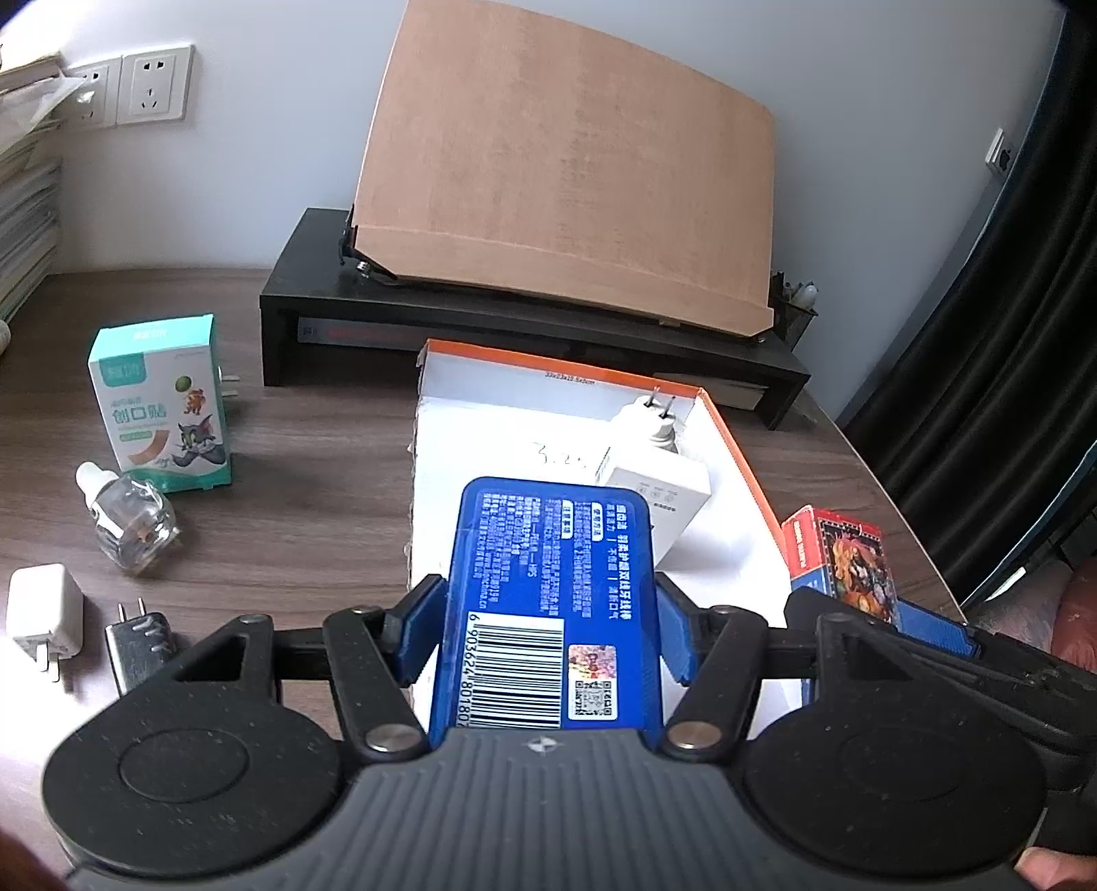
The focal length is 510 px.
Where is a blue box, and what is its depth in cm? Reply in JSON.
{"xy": [550, 639], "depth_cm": 12.2}
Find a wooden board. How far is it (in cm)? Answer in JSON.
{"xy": [539, 153], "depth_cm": 35.8}
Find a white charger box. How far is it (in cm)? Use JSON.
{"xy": [672, 484], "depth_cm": 26.7}
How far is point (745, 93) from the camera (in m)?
0.43
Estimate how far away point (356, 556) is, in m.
0.27
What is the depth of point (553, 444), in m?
0.38
